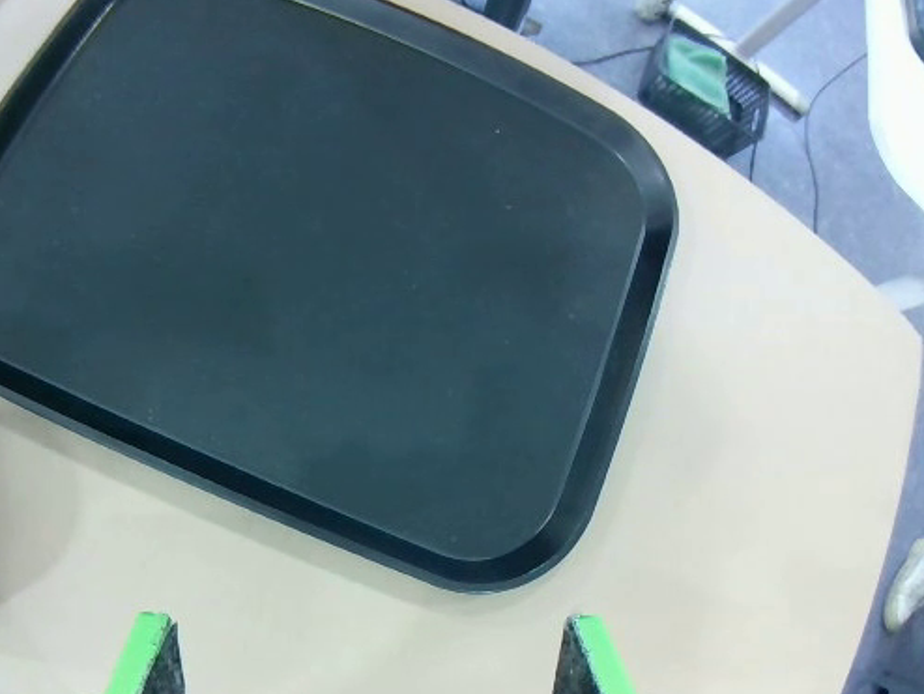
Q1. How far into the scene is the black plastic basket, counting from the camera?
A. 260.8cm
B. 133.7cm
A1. B.

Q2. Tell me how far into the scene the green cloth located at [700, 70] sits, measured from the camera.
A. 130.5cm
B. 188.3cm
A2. A.

